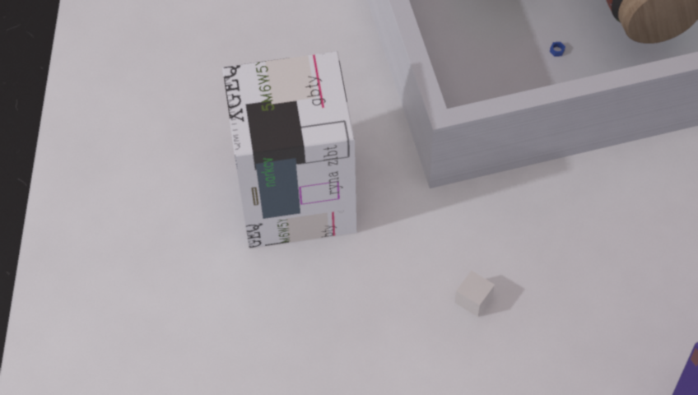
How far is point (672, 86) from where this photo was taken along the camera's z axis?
39.07 inches

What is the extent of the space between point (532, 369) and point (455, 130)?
16.0 cm

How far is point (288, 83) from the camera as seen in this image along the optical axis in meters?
0.927

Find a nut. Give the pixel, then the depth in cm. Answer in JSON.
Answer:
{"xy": [557, 45], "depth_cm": 107.6}

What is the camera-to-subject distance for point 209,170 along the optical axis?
1.036 m

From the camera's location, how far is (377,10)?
107.0cm

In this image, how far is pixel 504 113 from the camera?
96.6cm

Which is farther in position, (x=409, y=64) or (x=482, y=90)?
(x=482, y=90)

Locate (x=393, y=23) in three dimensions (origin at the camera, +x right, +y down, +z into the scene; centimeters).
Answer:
(3.0, -11.7, 101.5)

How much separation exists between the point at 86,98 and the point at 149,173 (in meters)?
0.078

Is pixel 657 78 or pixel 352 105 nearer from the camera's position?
pixel 657 78

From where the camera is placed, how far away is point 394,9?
1008mm

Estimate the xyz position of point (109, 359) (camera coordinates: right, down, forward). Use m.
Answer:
(-0.153, 0.103, 0.968)

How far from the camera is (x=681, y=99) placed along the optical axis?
101.1 centimetres

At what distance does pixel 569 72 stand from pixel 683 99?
9.2 centimetres

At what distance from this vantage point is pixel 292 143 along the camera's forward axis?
90.5cm

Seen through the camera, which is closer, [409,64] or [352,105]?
[409,64]

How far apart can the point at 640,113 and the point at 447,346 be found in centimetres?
20.6
